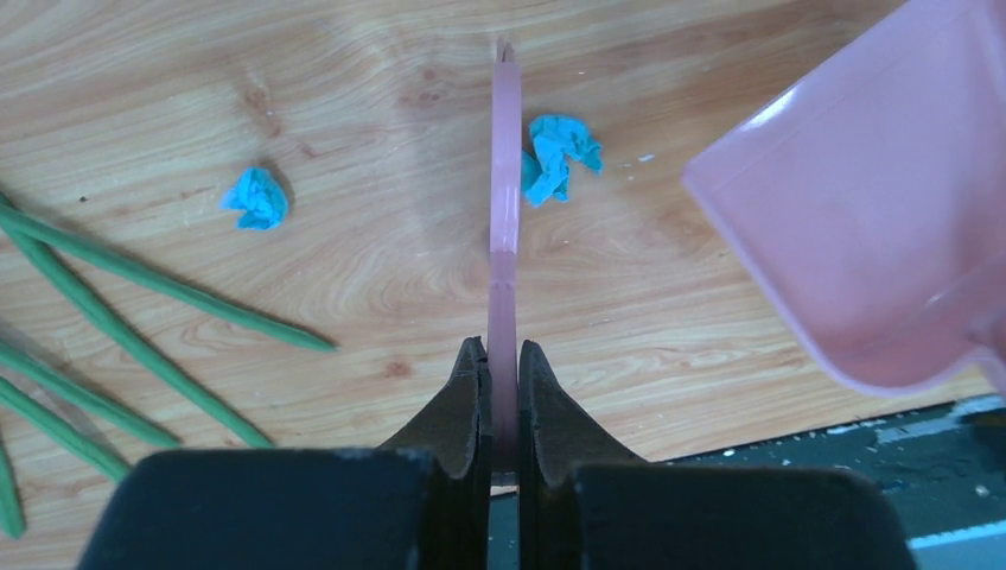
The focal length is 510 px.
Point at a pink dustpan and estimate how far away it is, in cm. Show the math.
Pixel: (865, 236)
Edge pixels: (843, 49), (843, 382)
Size in the image = 382 − 49 = 333 px
True size ≈ 13.3 cm
Depth = focal length × true size ÷ size in the image = 510 × 13.3 ÷ 333 = 20.4 cm
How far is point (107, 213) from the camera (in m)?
0.29
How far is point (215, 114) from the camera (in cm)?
27.0
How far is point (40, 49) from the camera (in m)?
0.26
